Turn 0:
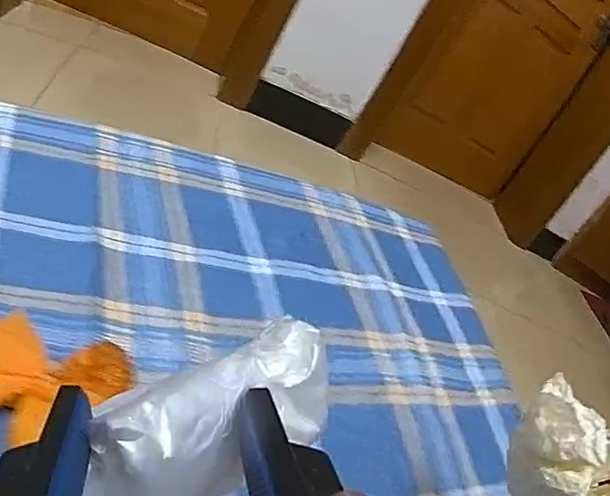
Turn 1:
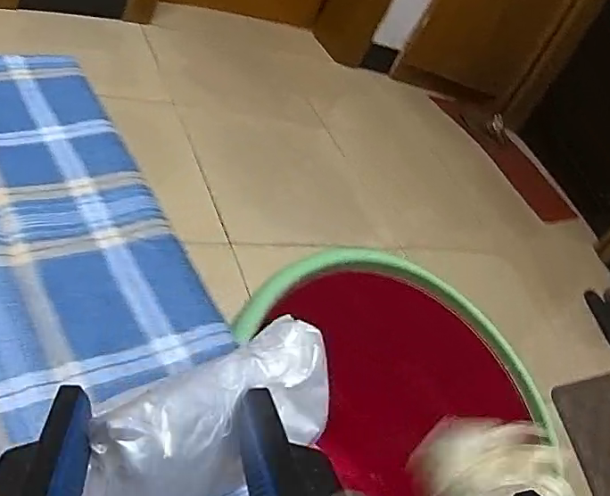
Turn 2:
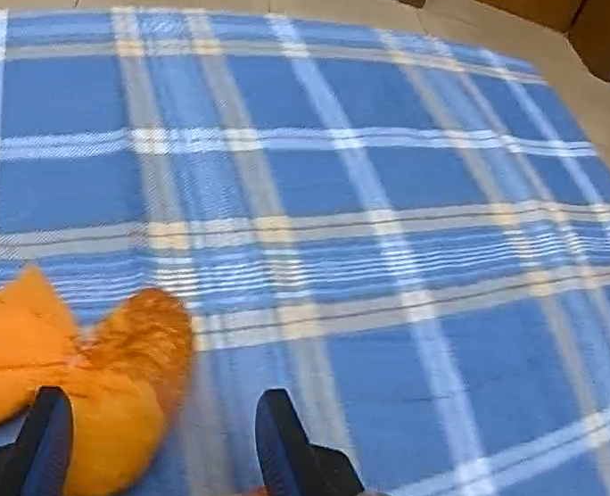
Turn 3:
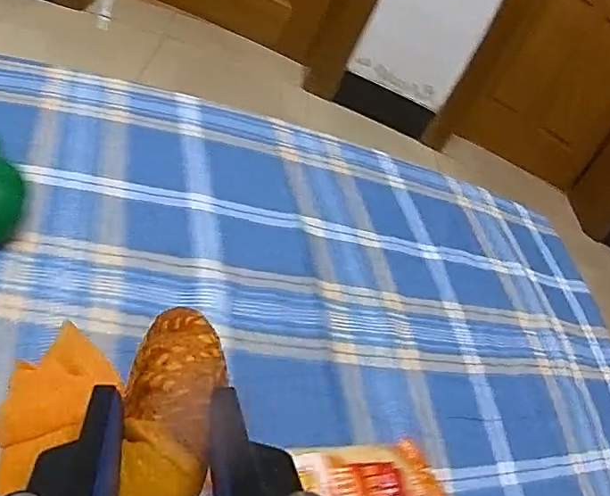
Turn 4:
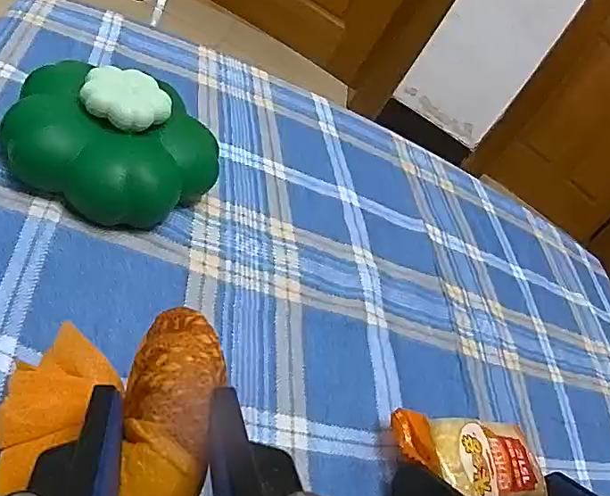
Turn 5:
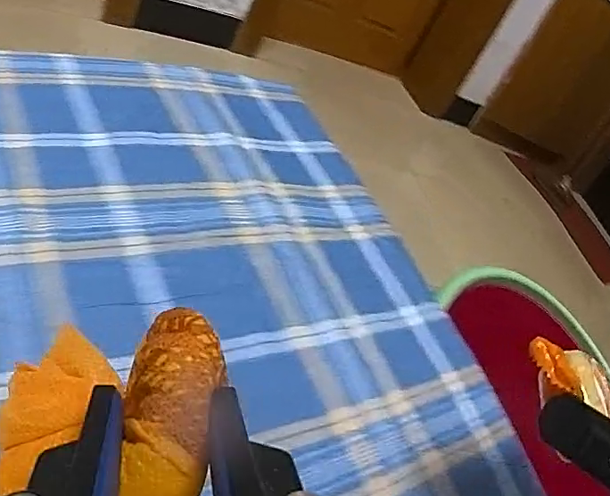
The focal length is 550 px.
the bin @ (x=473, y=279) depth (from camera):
43 cm
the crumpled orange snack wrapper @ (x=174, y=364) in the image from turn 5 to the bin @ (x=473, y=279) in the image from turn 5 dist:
35 cm
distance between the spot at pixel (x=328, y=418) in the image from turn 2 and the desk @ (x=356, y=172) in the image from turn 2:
11 cm
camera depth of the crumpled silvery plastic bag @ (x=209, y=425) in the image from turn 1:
12 cm
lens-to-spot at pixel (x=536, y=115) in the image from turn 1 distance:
263 cm
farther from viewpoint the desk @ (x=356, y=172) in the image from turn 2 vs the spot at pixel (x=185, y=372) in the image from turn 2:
the desk @ (x=356, y=172) in the image from turn 2
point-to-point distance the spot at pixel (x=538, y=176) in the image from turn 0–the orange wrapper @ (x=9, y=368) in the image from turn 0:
235 cm
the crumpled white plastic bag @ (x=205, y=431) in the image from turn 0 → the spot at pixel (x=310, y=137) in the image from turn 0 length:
182 cm
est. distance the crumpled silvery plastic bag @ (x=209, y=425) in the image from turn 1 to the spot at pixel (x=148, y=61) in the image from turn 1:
157 cm
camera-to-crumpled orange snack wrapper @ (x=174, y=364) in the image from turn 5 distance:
12 cm
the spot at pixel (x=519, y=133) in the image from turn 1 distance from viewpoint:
271 cm
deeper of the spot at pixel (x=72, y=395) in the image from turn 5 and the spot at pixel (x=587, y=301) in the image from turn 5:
the spot at pixel (x=587, y=301) in the image from turn 5
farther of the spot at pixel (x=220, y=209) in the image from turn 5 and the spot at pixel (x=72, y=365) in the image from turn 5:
the spot at pixel (x=220, y=209) in the image from turn 5
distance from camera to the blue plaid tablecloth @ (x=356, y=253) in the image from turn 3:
32 cm
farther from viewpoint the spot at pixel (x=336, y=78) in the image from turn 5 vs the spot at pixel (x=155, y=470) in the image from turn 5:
the spot at pixel (x=336, y=78) in the image from turn 5
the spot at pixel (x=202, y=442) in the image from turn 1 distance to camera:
12 cm
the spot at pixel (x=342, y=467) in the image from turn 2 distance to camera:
9 cm
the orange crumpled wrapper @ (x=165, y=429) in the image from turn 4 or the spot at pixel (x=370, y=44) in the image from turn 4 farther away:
the spot at pixel (x=370, y=44) in the image from turn 4
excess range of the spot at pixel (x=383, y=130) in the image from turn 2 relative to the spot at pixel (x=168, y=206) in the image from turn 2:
6 cm
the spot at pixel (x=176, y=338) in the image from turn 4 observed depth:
13 cm
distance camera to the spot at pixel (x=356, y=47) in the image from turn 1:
214 cm
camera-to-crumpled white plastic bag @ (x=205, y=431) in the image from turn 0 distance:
12 cm
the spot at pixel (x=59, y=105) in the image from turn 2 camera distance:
21 cm
